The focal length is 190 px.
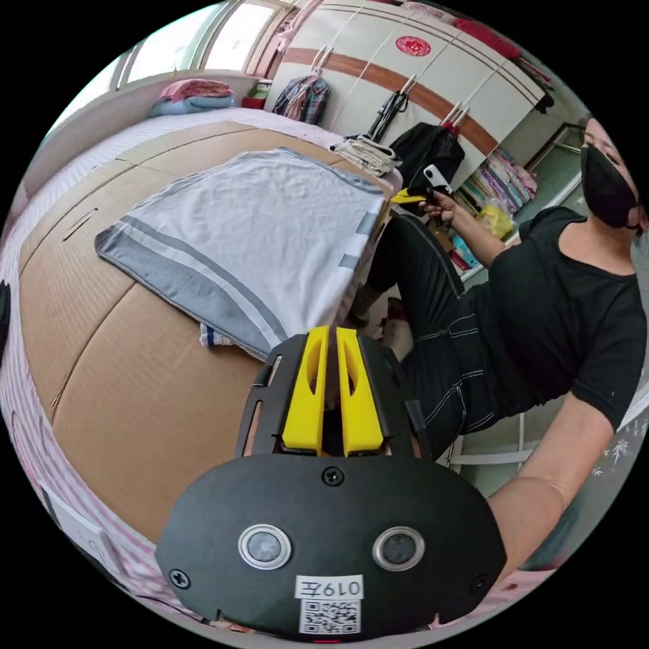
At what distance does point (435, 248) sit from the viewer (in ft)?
1.863

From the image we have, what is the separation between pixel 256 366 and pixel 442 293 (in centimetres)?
61.3

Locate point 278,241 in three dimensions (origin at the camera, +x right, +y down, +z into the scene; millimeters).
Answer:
(-81, -145, 293)

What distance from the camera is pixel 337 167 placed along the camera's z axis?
0.574 metres

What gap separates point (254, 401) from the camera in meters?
0.075

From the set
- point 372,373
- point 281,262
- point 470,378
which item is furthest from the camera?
point 470,378

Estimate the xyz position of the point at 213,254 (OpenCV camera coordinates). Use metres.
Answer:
(-0.164, -0.108, 0.237)

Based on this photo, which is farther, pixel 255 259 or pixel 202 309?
pixel 255 259

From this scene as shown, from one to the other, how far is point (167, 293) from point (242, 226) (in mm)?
170

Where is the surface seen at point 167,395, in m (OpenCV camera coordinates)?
(-0.170, 0.071, 0.153)

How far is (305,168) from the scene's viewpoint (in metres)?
0.457

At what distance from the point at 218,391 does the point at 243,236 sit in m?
0.234

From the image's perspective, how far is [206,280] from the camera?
216mm

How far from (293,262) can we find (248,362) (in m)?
0.166

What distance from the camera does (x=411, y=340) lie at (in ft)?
2.043

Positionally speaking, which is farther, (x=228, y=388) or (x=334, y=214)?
(x=334, y=214)

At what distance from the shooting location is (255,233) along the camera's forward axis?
11.15 inches

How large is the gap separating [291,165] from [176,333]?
1.831 ft

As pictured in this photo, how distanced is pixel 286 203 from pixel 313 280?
0.218 meters

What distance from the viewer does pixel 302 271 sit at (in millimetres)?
283

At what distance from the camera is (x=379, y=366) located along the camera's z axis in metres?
0.093

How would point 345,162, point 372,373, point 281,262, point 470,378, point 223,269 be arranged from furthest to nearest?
1. point 345,162
2. point 470,378
3. point 281,262
4. point 223,269
5. point 372,373
